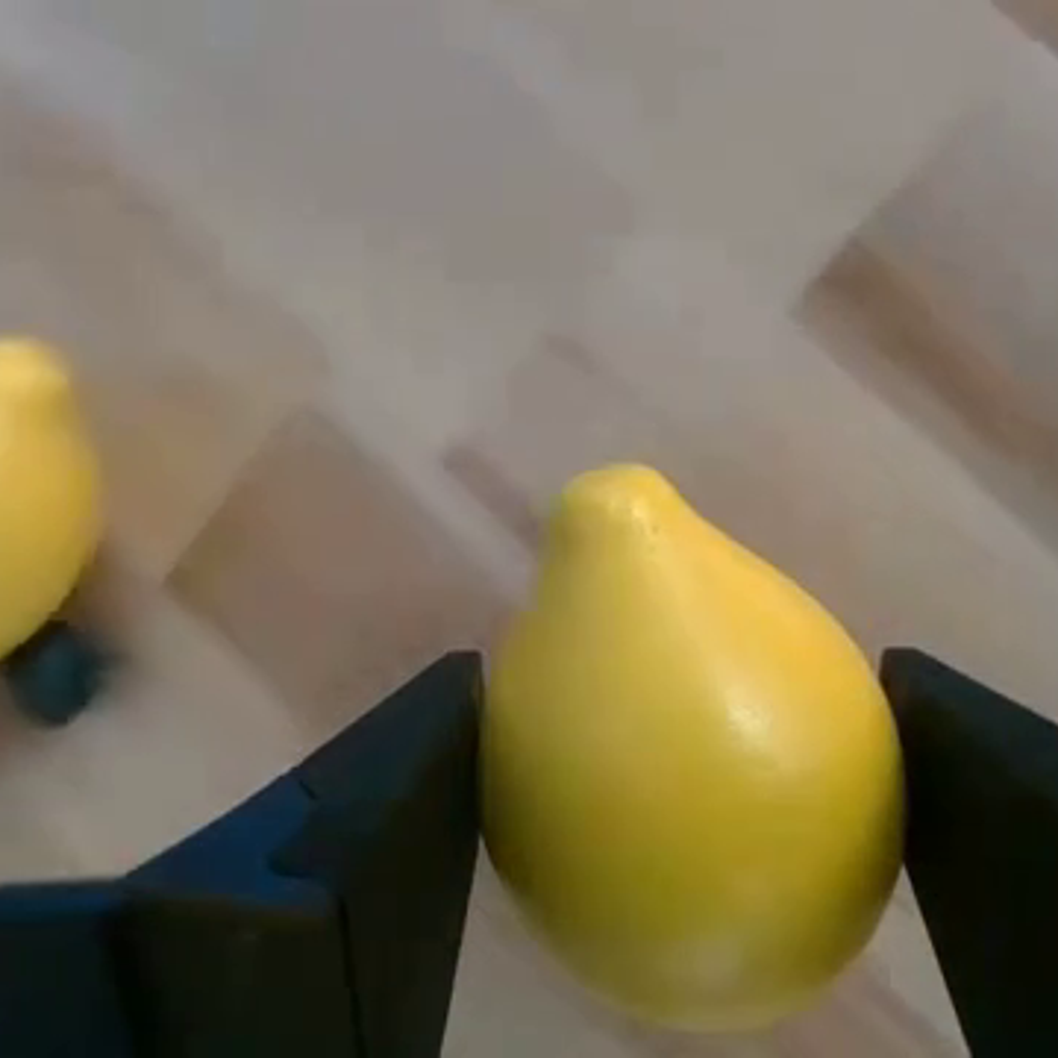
**Question:** I'm curious how wide the yellow lemon at (692,789) is. Give it in meters. Digits only.
**Answer:** 0.044

**Question:** how far away is the yellow lemon at (692,789) from the camera in this shot
Give it in meters. Digits only.
**Answer:** 0.082

